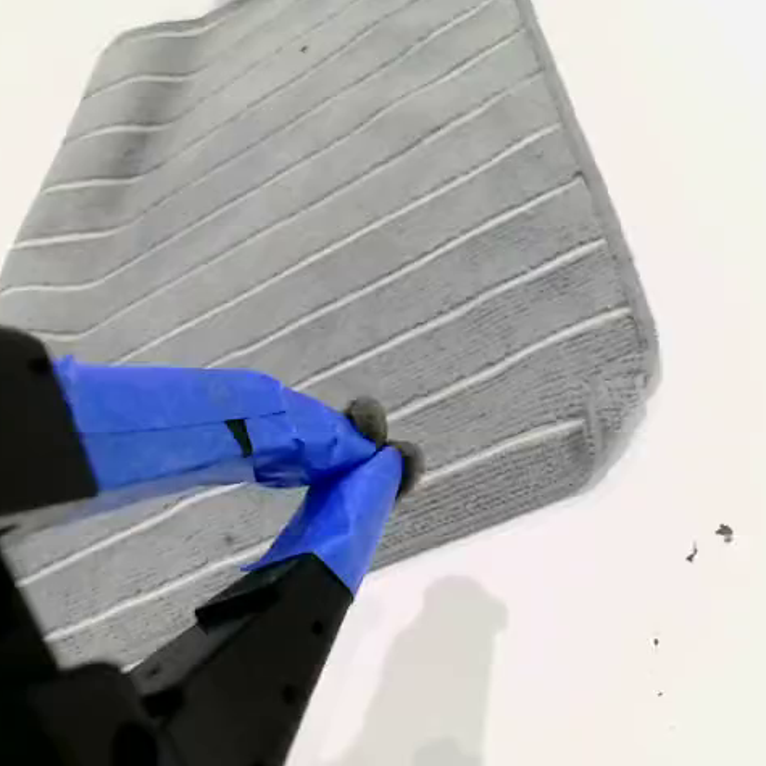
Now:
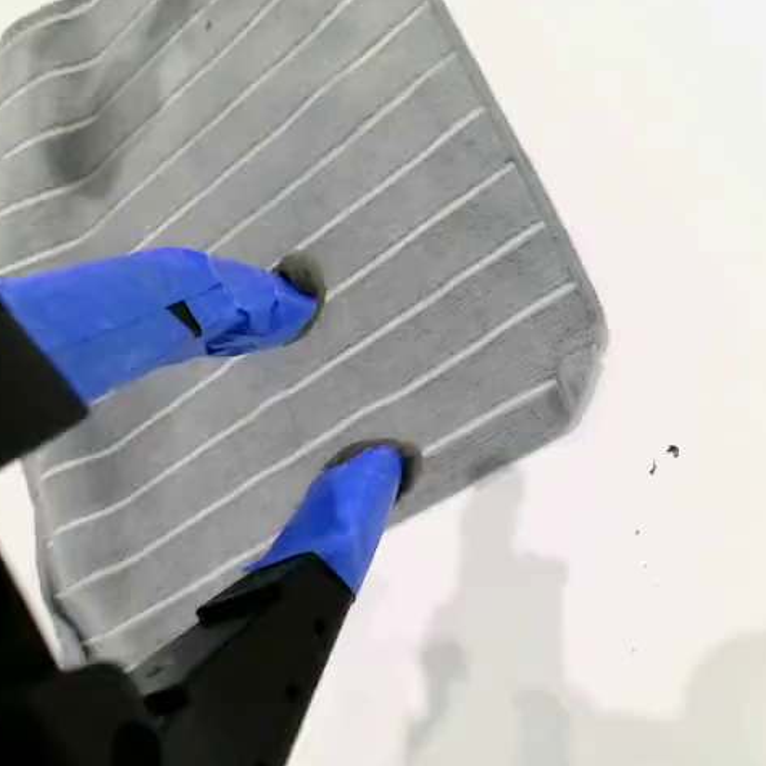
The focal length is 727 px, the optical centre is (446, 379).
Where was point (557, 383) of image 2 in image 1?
[583, 421]
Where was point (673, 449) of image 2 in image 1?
[725, 531]
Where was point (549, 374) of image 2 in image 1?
[574, 411]
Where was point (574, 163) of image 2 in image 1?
[652, 183]
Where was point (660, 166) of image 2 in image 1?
[756, 191]
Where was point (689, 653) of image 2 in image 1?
out of view
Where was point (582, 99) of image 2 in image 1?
[673, 120]
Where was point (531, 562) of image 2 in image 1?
[501, 656]
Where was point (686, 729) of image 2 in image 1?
out of view
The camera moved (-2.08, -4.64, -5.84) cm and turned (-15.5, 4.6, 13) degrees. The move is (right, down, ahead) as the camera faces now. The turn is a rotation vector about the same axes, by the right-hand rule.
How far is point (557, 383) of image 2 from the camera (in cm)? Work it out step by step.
Same point in image 1: (583, 421)
Lens distortion: small
Without the rotation = (583, 421) rotated by (15.5, -4.6, -13) degrees = (510, 198)
Disparity in y = 198 - 383 = -185 px
Pixels from centre = 198 - 379 = -181 px
Depth = (focal length * move down - pixels from centre * move ahead) / disparity = (727 * (-4.64) - (-181) * (-5.84)) / (-185) = (-3373.28 - 1057.04) / (-185) = -4430.32 / (-185) = 23.9 cm
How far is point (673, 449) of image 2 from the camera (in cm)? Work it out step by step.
Same point in image 1: (725, 531)
Lens distortion: small
Without the rotation = (725, 531) rotated by (15.5, -4.6, -13) degrees = (662, 275)
Disparity in y = 275 - 449 = -174 px
Pixels from centre = 275 - 379 = -104 px
Depth = (focal length * move down - pixels from centre * move ahead) / disparity = (727 * (-4.64) - (-104) * (-5.84)) / (-174) = (-3373.28 - 607.36) / (-174) = -3980.64 / (-174) = 22.9 cm
